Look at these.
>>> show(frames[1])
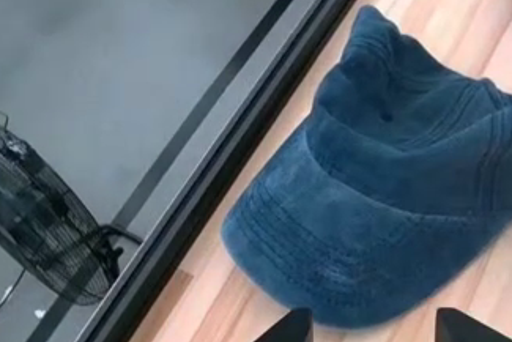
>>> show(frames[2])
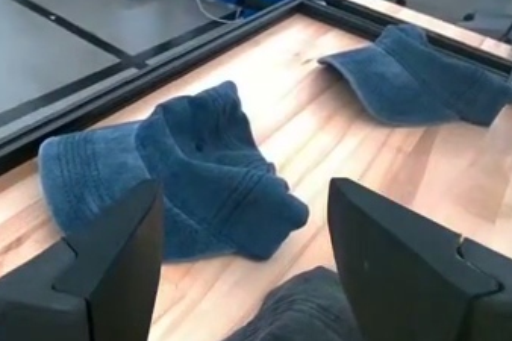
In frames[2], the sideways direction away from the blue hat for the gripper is right.
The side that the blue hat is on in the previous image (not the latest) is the right.
